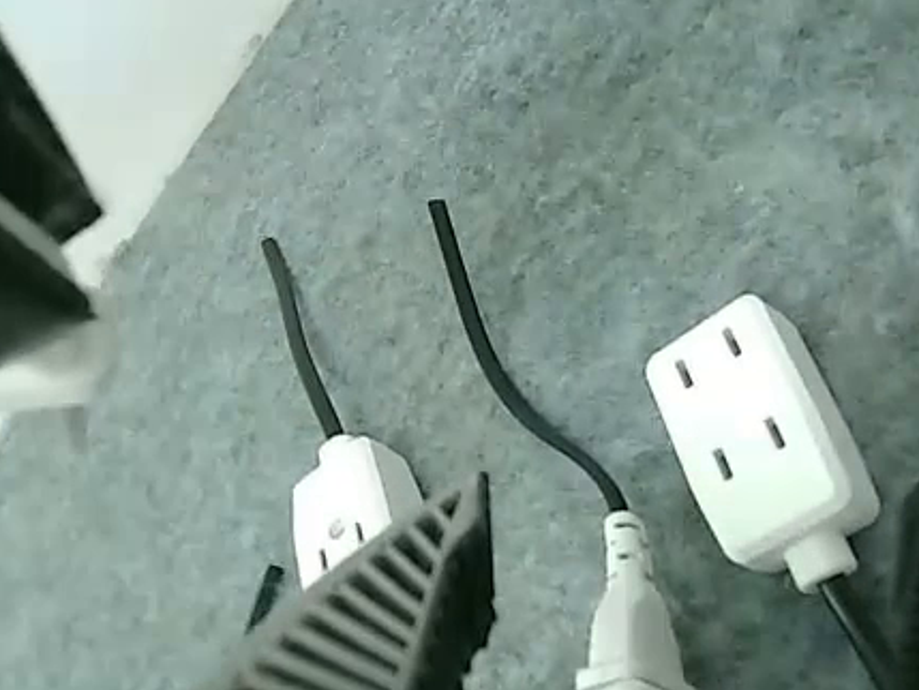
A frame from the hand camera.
**Question:** what is distance of the four-slot outlet to the camera
A: 399 millimeters
B: 83 millimeters
C: 876 millimeters
D: 182 millimeters
**Answer:** D

**Question:** What's the grasp width for the four-slot outlet?
A: 31 millimeters
B: 61 millimeters
C: 16 millimeters
**Answer:** A

**Question:** longest dimension the four-slot outlet
A: 33 millimeters
B: 56 millimeters
**Answer:** B

